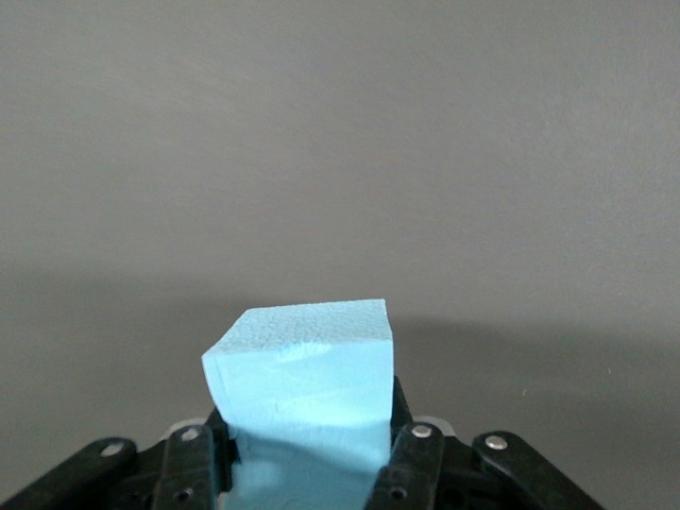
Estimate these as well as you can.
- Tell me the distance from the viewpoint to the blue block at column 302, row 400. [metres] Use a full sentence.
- The distance from the camera to the blue block at column 302, row 400 is 0.126 metres.
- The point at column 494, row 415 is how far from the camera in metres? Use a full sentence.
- The depth of the point at column 494, row 415 is 0.278 metres.
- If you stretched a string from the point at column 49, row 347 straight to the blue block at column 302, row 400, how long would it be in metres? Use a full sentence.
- The actual distance between the point at column 49, row 347 and the blue block at column 302, row 400 is close to 0.264 metres.
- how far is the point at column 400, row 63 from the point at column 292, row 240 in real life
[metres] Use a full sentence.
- In the real scene, the point at column 292, row 240 and the point at column 400, row 63 are separated by 0.131 metres, point to point.
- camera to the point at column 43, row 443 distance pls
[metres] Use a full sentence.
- The depth of the point at column 43, row 443 is 0.305 metres.
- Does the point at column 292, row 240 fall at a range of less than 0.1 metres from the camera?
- No.
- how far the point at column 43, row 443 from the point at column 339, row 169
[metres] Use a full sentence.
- The vector from the point at column 43, row 443 to the point at column 339, row 169 has a length of 0.298 metres.
